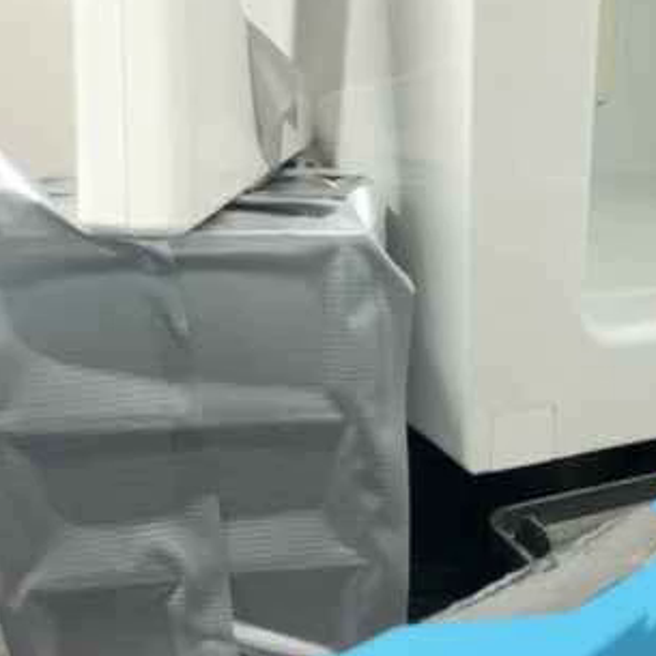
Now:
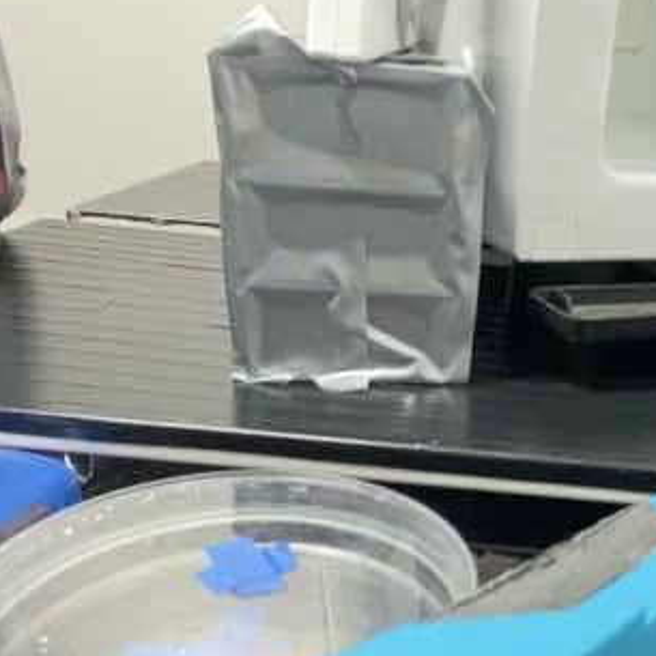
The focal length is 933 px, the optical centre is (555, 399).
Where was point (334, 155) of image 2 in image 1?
[150, 379]
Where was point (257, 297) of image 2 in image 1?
[45, 608]
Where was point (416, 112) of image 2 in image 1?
[281, 300]
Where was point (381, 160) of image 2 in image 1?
[231, 377]
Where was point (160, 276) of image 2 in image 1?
out of view
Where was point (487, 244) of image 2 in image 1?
[423, 439]
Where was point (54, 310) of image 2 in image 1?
out of view
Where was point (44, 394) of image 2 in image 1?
out of view
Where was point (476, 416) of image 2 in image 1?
out of view
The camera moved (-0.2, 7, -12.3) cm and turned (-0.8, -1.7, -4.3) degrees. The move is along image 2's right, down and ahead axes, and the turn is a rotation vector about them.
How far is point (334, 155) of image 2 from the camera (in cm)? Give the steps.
Same point in image 1: (150, 379)
Lens distortion: small
Corrected for the turn = (150, 379) rotated by (0.8, 1.7, 4.3) degrees = (185, 337)
Shift in y = 337 − 155 = 182 px
Pixels from centre = 337 − 399 = -62 px
Depth = (focal length × move down − pixels from centre × move ahead) ÷ shift = (933 × 7 − (-62) × (-12.3)) ÷ 182 = (6531 − 762.6) ÷ 182 = 5768.4 ÷ 182 = 31.7 cm
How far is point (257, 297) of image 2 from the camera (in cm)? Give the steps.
Same point in image 1: (45, 608)
Lens distortion: too large to triangulate
Estimated depth ≈ 33.1 cm
